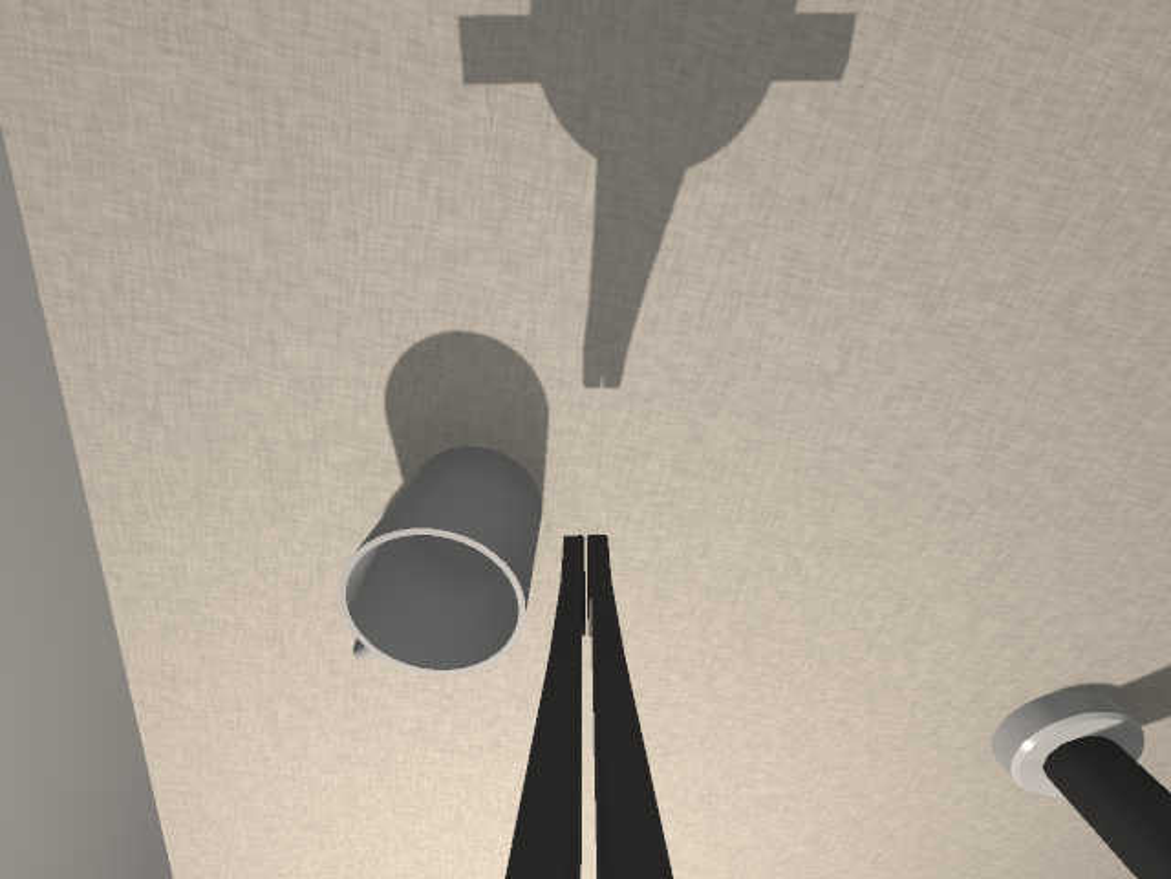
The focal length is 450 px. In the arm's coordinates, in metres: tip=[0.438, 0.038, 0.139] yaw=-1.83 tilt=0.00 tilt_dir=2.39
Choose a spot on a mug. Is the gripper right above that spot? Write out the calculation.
Mug: pixel (443, 579)
Spot straight below the gripper: (585, 469)
Gap right in the image ≈ -0.081 m
Gap up in the image ≈ -0.057 m
Image right, in the arm's axes = (cos(yaw), sin(yaw)) = (cos(-1.83), sin(-1.83)) = (-0.256, -0.967)
Image up, in the arm's axes = (-sin(yaw), cos(yaw)) = (0.967, -0.256)
Move = gap right × image right + gap up × image up = -0.081 × (-0.256, -0.967) + (-0.057) × (0.967, -0.256) = (-0.034, 0.093) m
New position = tip + move = (0.438, 0.038) + (-0.034, 0.093) = (0.404, 0.131) m
Length of the move = √((-0.034)² + 0.093²) = 0.099 m
Lined up (within 0.02 m)? 0.099 ≥ 0.02, so no
